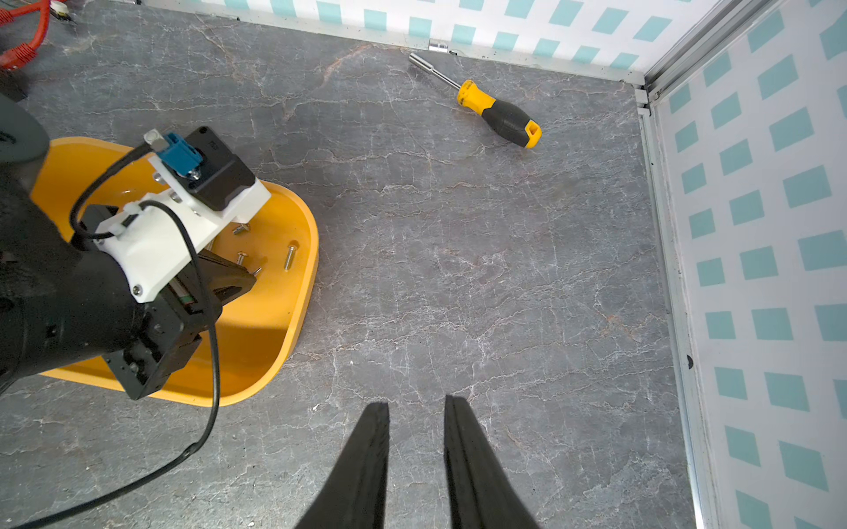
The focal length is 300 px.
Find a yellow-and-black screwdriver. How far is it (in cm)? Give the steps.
Position in the image: (510, 122)
Opposite edges: (410, 55), (538, 141)
Apparent size = √((538 − 410)² + (141 − 55)²) = 154 px
Physical size ≈ 19.0 cm
Distance = focal length × physical size ÷ apparent size = 300 × 19.0 ÷ 154 = 37.0 cm
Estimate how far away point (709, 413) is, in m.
0.371
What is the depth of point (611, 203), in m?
0.374
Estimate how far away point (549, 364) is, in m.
0.319
